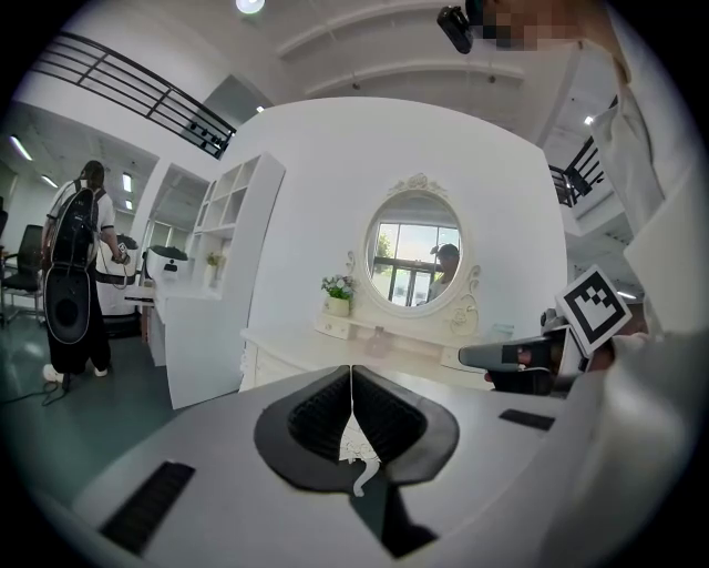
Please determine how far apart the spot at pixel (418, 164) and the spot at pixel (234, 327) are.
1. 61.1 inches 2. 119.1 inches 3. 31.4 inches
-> 1.
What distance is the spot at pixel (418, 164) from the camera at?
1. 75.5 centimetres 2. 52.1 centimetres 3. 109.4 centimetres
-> 1.
